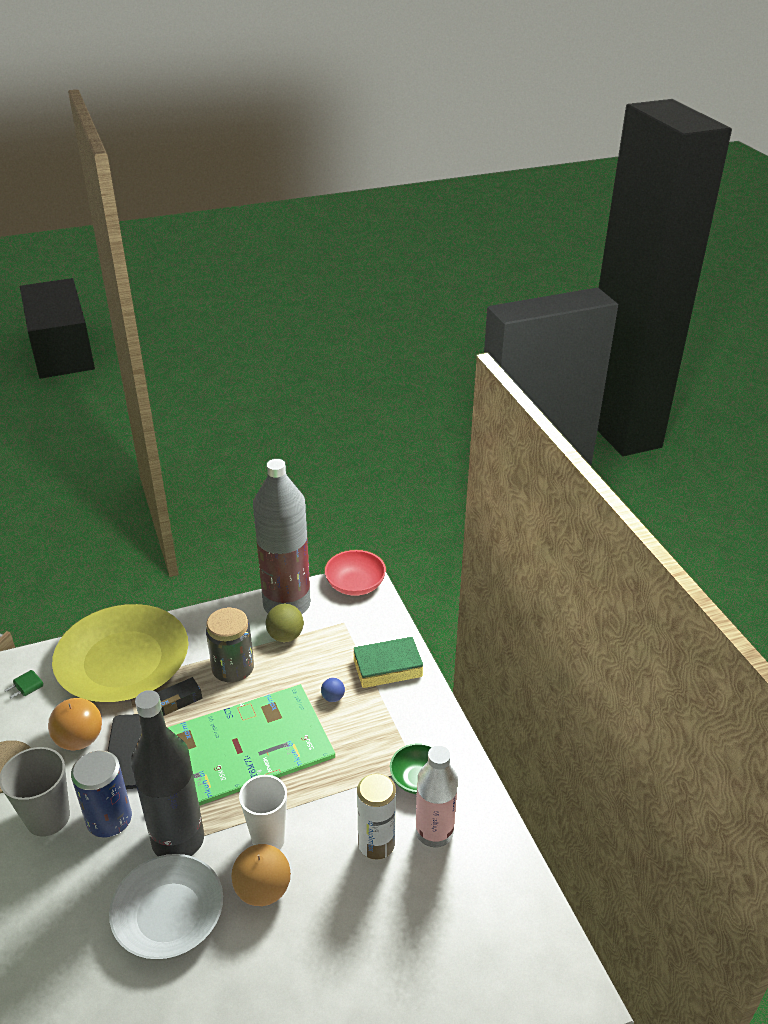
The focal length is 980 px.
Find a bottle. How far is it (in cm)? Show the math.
Position in the image: (165, 783)
Endpoints: (135, 779), (191, 768)
Apparent size = sqrt((191 - 135)**2 + (779 - 768)**2) = 57 px
Physical size ~ 7.3 cm
Distance from the camera = focal length * physical size / apparent size = 980 * 7.3 / 57 = 125.5 cm
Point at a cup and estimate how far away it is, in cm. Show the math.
Position in the image: (264, 801)
Endpoints: (263, 775), (263, 843)
Apparent size = 843 - 775 = 68 px
Physical size ~ 9.3 cm
Distance from the camera = focal length * physical size / apparent size = 980 * 9.3 / 68 = 134.0 cm
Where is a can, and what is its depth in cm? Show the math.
Position in the image: (376, 816)
Endpoints: (357, 817), (395, 817)
Apparent size = 395 - 357 = 38 px
Physical size ~ 5.2 cm
Distance from the camera = focal length * physical size / apparent size = 980 * 5.2 / 38 = 134.1 cm
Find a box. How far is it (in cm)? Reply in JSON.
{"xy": [179, 696], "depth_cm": 159.4}
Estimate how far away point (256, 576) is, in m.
3.256
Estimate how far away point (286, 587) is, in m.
1.724
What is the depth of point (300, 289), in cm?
492.6
